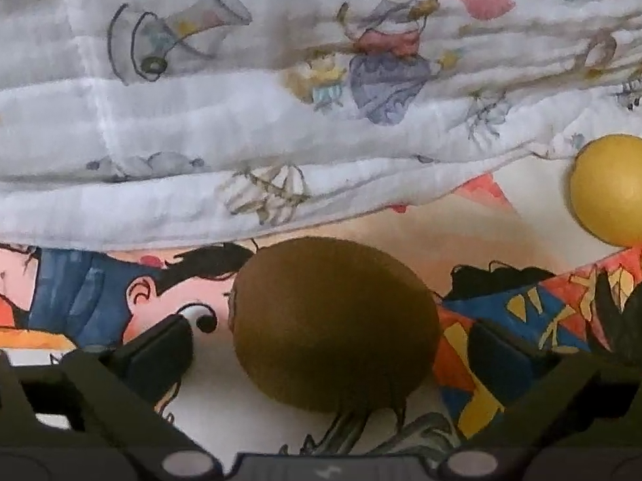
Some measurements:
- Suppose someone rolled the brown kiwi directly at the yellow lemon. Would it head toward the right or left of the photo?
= right
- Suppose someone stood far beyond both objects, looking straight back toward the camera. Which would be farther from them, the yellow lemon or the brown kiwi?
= the brown kiwi
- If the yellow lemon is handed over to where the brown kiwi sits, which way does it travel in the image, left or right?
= left
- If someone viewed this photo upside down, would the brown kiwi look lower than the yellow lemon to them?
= no
